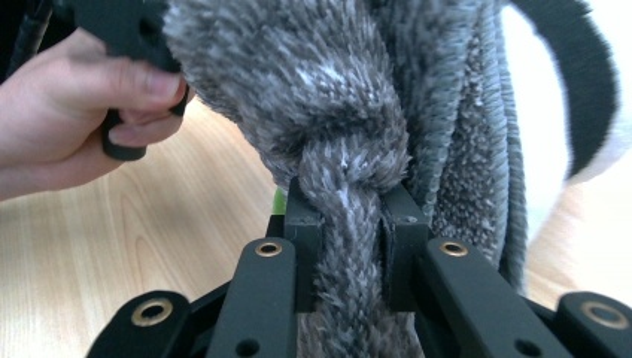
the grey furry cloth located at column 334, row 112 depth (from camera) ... 7.9 centimeters
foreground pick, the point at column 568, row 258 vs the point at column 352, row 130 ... the point at column 352, row 130
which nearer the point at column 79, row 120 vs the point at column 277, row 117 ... the point at column 277, row 117
